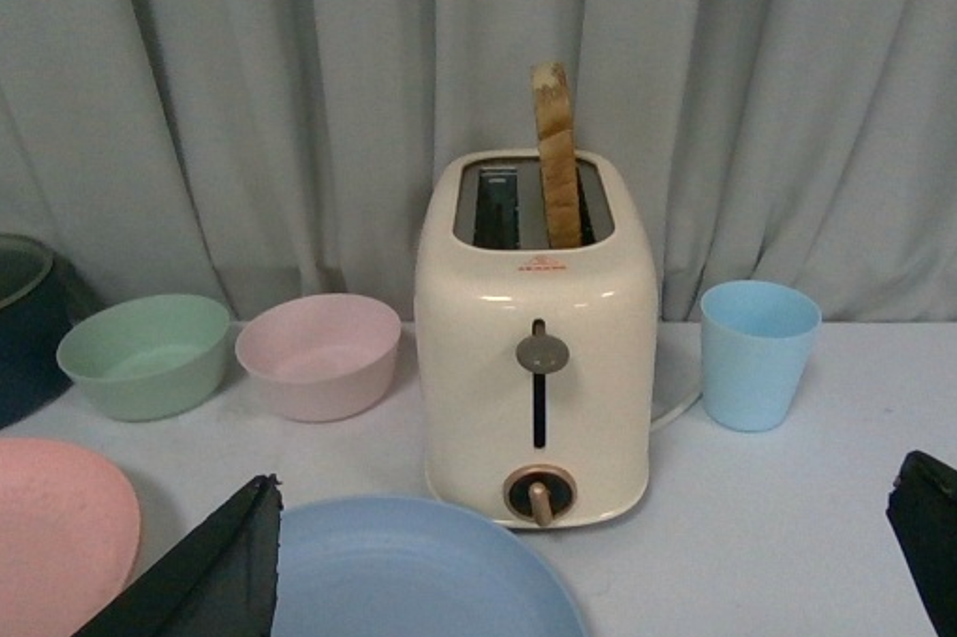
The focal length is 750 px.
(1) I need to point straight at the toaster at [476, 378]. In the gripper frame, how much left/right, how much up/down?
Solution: 0.7 inches to the left and 5.8 inches down
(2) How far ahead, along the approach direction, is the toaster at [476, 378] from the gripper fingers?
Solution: about 9.2 inches
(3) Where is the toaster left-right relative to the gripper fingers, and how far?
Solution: 0.7 inches to the left
